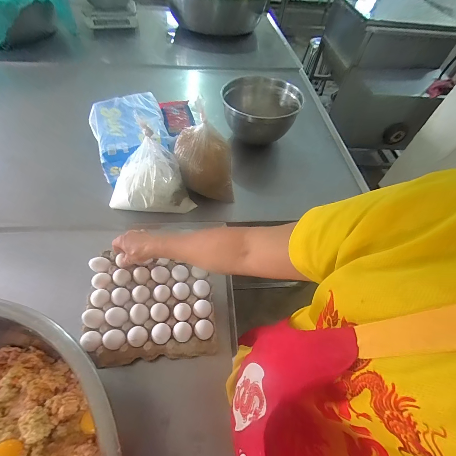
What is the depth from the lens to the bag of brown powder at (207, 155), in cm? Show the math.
Edge pixels: (197, 97), (233, 202)
Actual span across the view ≈ 34.6 cm
Apparent span = √((233 - 197)² + (202 - 97)²) = 111 px
Focal length ≈ 240 px
Distance = focal length · actual span / apparent span = 240 · 34.6 / 111 = 74.8 cm
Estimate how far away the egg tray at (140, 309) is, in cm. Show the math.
Edge pixels: (81, 315), (214, 315)
Actual span across the view ≈ 31.8 cm
Apparent span = 214 - 81 = 133 px
Distance = focal length · actual span / apparent span = 240 · 31.8 / 133 = 57.4 cm
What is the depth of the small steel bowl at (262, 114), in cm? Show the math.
Edge pixels: (221, 100), (304, 100)
Actual span across the view ≈ 33.1 cm
Apparent span = 304 - 221 = 83 px
Distance = focal length · actual span / apparent span = 240 · 33.1 / 83 = 95.7 cm
